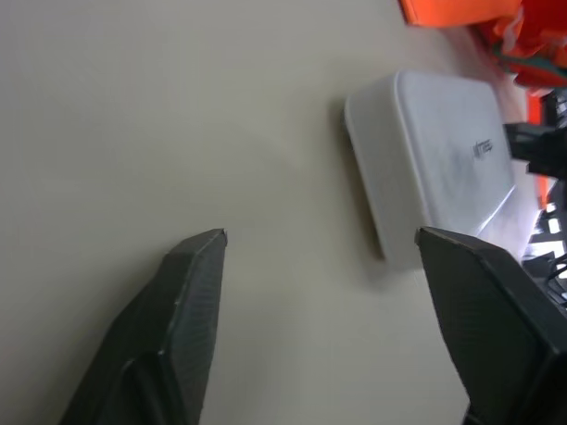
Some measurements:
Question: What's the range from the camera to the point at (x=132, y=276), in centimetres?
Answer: approximately 8.4 centimetres

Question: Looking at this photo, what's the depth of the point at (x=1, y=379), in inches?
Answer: approximately 2.6 inches

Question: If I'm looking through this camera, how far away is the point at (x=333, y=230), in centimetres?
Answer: approximately 13.9 centimetres

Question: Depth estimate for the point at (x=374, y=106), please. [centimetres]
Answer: approximately 13.8 centimetres

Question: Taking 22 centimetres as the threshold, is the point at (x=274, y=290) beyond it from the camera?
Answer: no

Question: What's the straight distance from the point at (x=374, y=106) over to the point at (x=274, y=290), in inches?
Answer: approximately 3.1 inches

